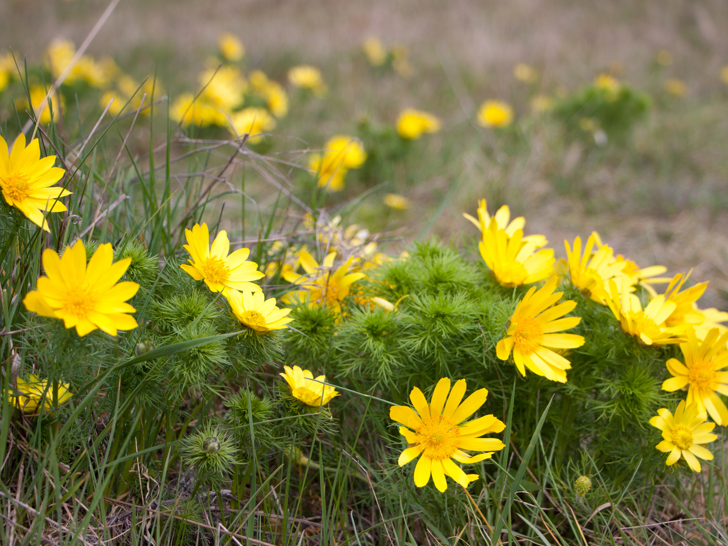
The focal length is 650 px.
Find the distance between the flower with orange center @ (84, 290) and the camera.
Answer: 35.5 cm
Is pixel (387, 317) out past 100 cm from the camera?
Answer: no
What's the length of the vector from pixel (387, 317) to the flower with orange center @ (84, 290)?
Answer: 20.1 cm
distance camera pixel (161, 327)
Answer: 42.5 cm
So is pixel (234, 316) further from the camera than 100 cm, would you say?
Answer: no
Could you estimate how far pixel (293, 436) is from the camera?
Answer: 44.0 cm
